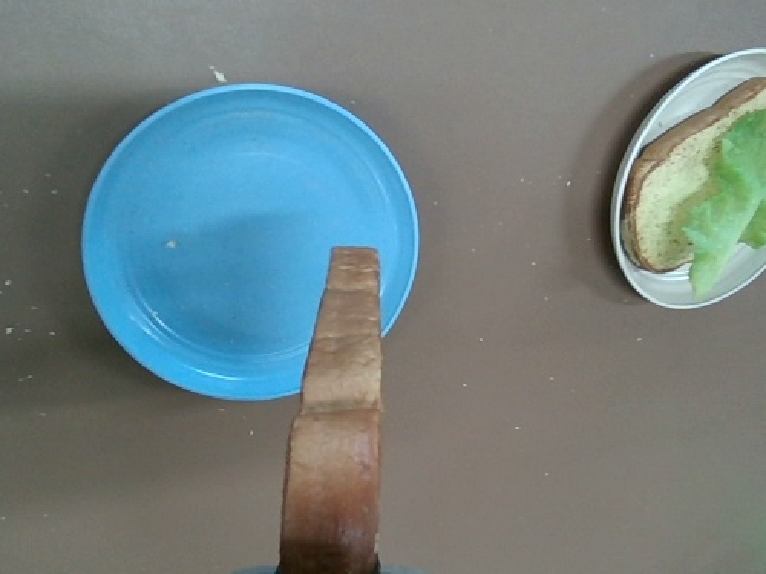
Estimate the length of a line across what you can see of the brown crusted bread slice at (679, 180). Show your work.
Physical size ≈ 13.9 cm
Edges: (634, 261), (729, 92)
Apparent size = sqrt((729 - 634)^2 + (261 - 92)^2) = 194 px
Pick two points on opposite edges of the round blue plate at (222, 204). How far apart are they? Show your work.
Physical size ≈ 19.2 cm
Edges: (110, 329), (384, 146)
Apparent size = sqrt((384 - 110)^2 + (329 - 146)^2) = 329 px
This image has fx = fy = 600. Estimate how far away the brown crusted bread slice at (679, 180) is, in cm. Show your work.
Distance from the camera = focal length * physical size / apparent size = 600 * 13.9 / 194 = 43.0 cm
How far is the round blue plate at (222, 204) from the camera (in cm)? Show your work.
Distance from the camera = focal length * physical size / apparent size = 600 * 19.2 / 329 = 35.0 cm
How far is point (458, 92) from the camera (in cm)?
37.7
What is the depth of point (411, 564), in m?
0.55
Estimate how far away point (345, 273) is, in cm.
20.2
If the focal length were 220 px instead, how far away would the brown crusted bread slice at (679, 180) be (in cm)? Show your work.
Distance from the camera = focal length * physical size / apparent size = 220 * 13.9 / 194 = 15.8 cm
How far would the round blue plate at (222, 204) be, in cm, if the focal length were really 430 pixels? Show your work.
Distance from the camera = focal length * physical size / apparent size = 430 * 19.2 / 329 = 25.1 cm
